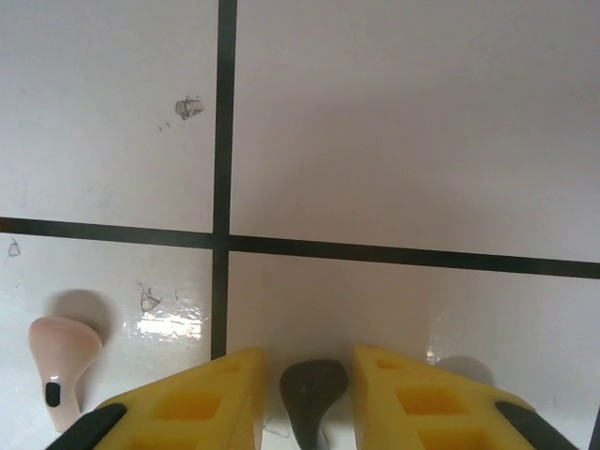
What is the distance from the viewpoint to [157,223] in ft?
0.289

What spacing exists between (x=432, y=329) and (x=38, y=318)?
97mm

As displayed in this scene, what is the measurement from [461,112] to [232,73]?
5.1cm

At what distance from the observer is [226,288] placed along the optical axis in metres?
0.091

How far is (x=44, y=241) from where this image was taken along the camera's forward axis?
0.090 meters

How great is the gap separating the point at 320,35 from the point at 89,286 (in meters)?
0.081

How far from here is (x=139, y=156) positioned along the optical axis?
0.085 metres

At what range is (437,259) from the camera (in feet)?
0.286

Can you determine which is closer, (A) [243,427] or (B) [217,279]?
(A) [243,427]

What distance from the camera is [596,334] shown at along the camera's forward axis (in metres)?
0.090

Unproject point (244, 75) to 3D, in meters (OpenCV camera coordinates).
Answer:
(-0.012, -0.033, 0.080)

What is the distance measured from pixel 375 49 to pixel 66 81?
0.069 m

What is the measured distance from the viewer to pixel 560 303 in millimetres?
88

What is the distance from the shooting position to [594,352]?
0.297 ft

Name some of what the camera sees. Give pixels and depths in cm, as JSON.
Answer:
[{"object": "dark earbud", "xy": [314, 386], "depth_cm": 8.6}, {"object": "pink earbud", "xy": [59, 360], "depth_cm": 8.6}, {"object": "tiled floor", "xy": [179, 323], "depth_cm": 9.3}]

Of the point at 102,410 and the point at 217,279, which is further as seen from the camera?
the point at 217,279

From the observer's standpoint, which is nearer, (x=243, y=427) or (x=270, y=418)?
(x=243, y=427)

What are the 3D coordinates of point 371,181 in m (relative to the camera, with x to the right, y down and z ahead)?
(0.016, -0.011, 0.084)
